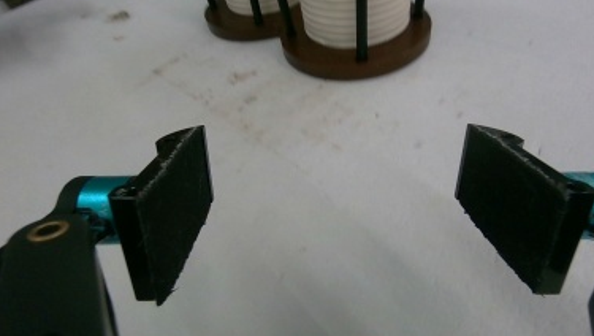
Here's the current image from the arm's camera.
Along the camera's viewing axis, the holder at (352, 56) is 21.9 centimeters out.
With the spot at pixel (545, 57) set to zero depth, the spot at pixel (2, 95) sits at 8.6 centimeters.
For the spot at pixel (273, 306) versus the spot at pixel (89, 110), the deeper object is the spot at pixel (89, 110).
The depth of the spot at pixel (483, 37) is 23.0 centimeters.
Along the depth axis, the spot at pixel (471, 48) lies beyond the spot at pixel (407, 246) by 8.2 centimeters.
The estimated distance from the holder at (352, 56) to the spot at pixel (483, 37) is 9.5 centimeters.
